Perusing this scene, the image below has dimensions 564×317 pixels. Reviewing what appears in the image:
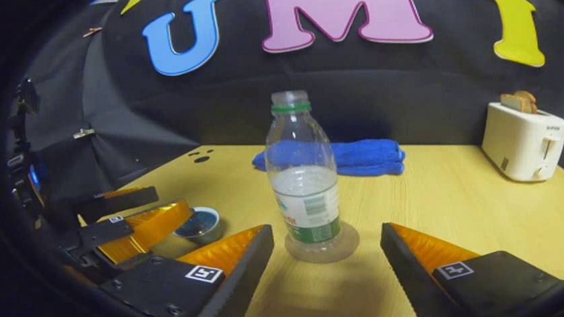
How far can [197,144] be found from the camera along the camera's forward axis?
798mm

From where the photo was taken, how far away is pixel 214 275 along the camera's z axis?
78 mm

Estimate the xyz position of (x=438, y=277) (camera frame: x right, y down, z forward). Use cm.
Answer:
(6.2, 5.6, 6.1)

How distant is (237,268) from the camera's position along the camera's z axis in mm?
92

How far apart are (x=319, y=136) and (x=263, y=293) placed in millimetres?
199

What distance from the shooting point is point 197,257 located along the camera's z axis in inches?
3.99

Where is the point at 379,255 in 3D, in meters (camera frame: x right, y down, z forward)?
(0.113, 0.133, 0.224)

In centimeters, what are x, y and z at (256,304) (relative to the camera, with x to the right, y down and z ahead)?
(-3.6, 17.5, 18.7)

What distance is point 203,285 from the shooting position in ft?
0.23

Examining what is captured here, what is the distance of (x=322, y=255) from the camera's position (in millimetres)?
231

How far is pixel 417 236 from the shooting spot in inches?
4.24

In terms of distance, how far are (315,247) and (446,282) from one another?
185 mm

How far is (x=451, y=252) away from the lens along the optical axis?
8.0 centimetres

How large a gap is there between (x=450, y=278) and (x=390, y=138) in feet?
1.86

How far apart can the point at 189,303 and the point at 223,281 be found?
25 millimetres

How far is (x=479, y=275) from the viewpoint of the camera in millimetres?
49
